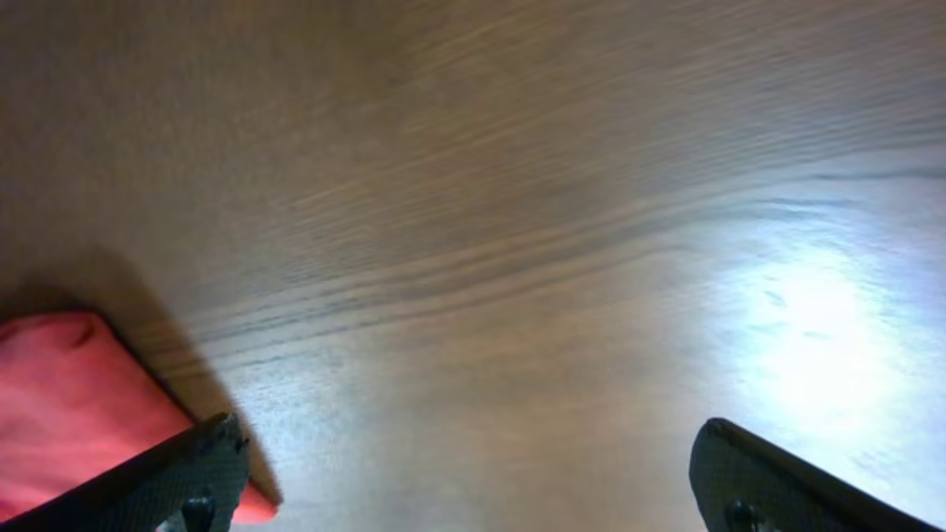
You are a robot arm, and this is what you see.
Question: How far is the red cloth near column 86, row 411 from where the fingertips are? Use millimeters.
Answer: About 244 mm.

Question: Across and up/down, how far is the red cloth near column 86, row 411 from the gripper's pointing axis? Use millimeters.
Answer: Left 194 mm / down 96 mm.

